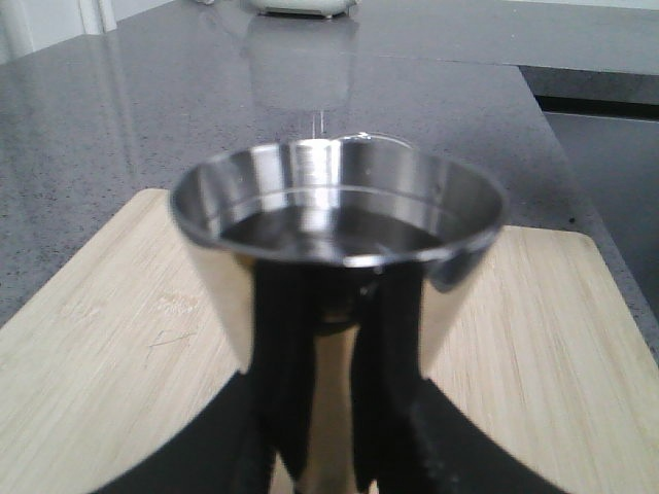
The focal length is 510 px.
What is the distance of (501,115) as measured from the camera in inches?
20.72

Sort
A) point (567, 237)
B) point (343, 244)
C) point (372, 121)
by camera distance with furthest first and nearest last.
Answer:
point (372, 121) → point (567, 237) → point (343, 244)

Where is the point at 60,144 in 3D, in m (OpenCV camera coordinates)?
(-0.224, -0.068, 0.425)

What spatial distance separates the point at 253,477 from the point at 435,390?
0.034 meters

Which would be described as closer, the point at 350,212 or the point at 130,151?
the point at 350,212

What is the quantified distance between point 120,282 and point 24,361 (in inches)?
2.19

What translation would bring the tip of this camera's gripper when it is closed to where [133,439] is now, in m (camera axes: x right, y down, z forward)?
(-0.068, 0.041, 0.061)

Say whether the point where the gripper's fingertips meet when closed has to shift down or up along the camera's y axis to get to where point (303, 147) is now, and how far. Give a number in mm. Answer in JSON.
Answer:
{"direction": "up", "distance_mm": 48}

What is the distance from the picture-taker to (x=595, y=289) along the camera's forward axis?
0.256 metres

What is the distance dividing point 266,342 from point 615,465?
16.9 centimetres

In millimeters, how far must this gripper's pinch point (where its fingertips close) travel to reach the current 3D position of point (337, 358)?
60

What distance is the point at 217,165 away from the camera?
0.086 meters

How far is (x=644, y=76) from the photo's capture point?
0.687 meters

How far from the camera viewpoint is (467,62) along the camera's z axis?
707 mm

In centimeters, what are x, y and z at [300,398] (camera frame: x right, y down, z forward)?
(-0.4, 2.2, 6.6)

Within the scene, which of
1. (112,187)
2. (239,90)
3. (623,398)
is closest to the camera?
(623,398)

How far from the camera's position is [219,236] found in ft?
0.277

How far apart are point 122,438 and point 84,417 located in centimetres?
1.8

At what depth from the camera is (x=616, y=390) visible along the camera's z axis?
20.1 centimetres

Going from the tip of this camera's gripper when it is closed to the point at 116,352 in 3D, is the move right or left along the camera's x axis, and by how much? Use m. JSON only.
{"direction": "left", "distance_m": 0.087}

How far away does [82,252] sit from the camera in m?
0.268

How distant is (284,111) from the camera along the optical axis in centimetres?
51.4

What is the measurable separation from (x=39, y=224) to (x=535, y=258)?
0.298 metres

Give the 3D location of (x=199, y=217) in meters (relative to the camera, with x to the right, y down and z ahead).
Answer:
(-0.020, -0.001, 0.079)

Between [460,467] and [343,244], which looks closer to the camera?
[460,467]

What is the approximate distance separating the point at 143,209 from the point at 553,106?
62.4 centimetres

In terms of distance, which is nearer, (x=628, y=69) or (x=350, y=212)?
(x=350, y=212)
